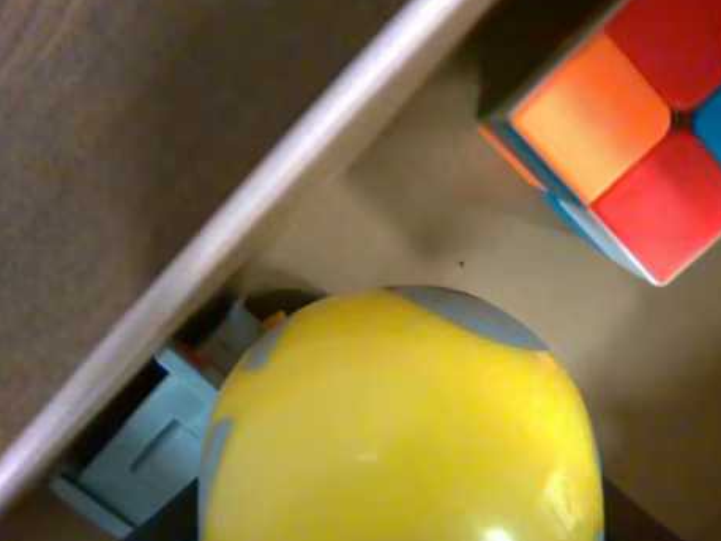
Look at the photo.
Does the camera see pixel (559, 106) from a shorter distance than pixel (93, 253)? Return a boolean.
True
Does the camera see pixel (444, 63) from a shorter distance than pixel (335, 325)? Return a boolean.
False
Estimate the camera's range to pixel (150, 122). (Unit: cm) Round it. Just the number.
16
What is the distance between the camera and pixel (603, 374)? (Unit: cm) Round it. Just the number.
16
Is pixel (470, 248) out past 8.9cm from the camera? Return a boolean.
True
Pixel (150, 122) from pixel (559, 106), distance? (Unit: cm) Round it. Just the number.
12
